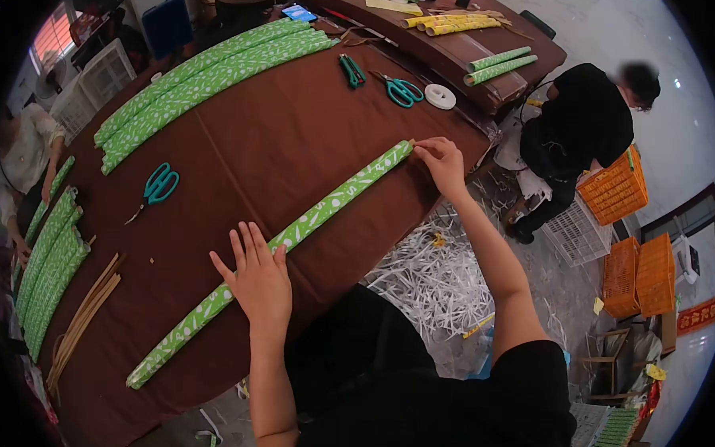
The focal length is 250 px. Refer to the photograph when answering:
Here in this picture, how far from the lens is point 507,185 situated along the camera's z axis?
4.713 ft

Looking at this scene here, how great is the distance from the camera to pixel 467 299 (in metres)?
1.102

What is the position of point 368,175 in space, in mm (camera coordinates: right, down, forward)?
(18, -79, 399)

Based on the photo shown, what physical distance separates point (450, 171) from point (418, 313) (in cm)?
87.8

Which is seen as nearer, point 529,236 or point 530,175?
point 530,175

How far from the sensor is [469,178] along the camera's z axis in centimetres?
139.9

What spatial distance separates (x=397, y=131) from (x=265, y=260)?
0.370 metres

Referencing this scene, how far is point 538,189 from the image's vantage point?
99.2 cm

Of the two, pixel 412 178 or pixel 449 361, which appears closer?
pixel 412 178

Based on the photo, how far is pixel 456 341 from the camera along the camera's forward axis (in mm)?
1072

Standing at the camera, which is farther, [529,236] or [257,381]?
[529,236]

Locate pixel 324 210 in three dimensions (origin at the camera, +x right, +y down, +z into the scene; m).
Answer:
(-0.049, -0.019, 0.366)

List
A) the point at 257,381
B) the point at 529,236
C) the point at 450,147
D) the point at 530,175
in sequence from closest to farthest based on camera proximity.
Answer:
the point at 257,381 → the point at 450,147 → the point at 530,175 → the point at 529,236

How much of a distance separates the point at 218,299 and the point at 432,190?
1.351 ft

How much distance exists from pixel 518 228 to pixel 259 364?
156.1 cm

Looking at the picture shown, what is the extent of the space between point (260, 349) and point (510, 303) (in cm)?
37.7

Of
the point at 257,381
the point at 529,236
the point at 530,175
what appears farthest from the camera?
the point at 529,236

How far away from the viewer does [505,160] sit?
1.021 meters

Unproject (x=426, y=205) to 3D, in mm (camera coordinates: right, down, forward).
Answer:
(127, -33, 440)

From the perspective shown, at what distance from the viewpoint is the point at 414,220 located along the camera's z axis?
0.426 meters

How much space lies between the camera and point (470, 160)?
509mm

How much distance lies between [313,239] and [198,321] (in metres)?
0.223

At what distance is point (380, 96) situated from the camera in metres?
0.514
